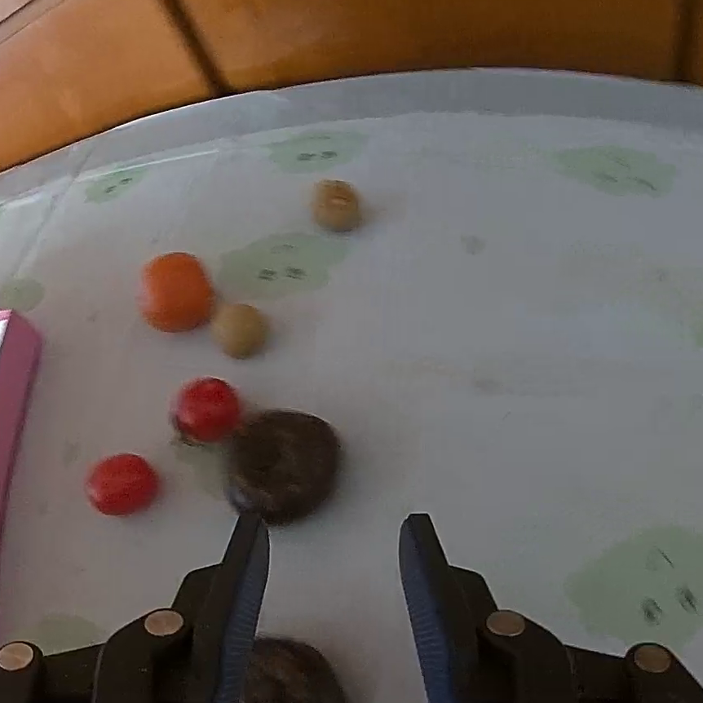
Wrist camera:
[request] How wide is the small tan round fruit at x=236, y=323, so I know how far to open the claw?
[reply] 2.5 cm.
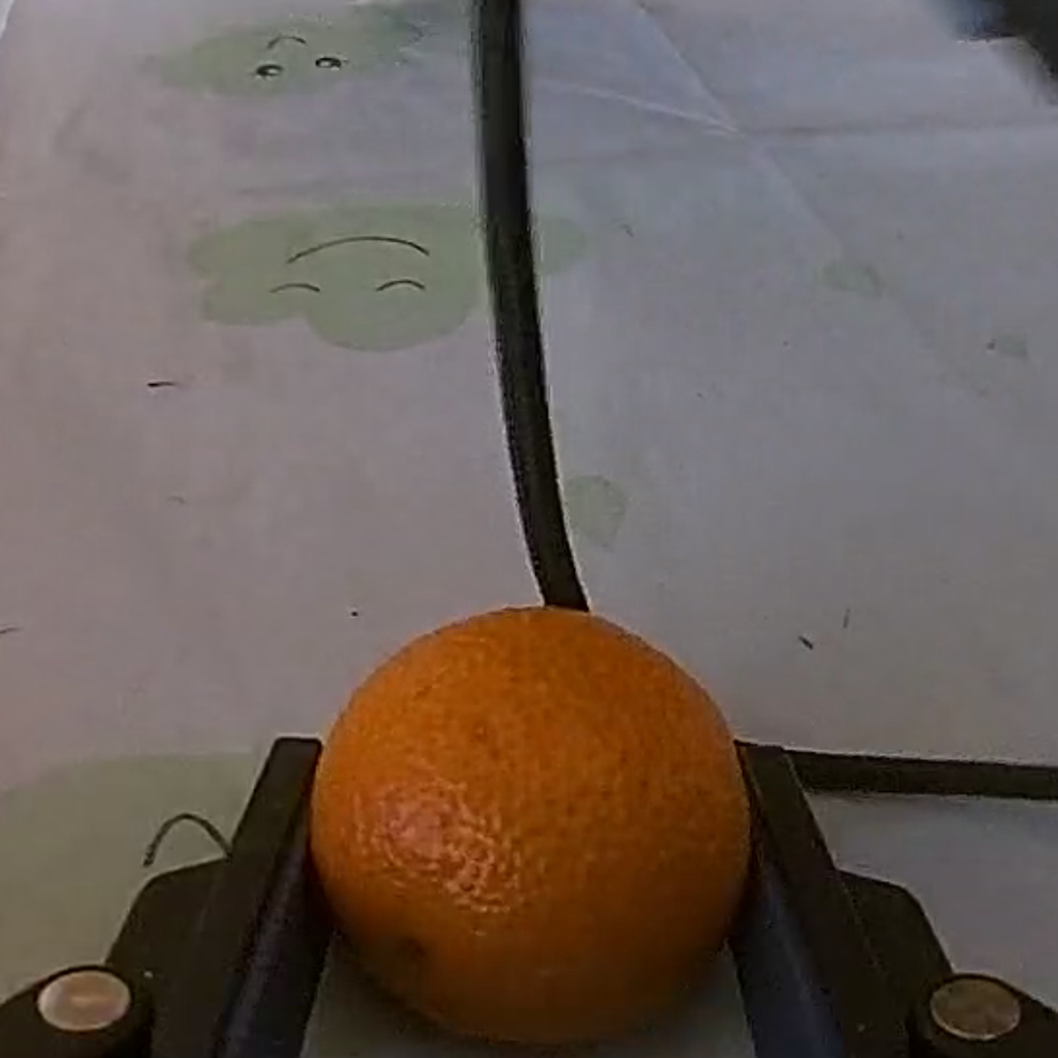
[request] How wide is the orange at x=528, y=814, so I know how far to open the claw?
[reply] 3.7 cm.
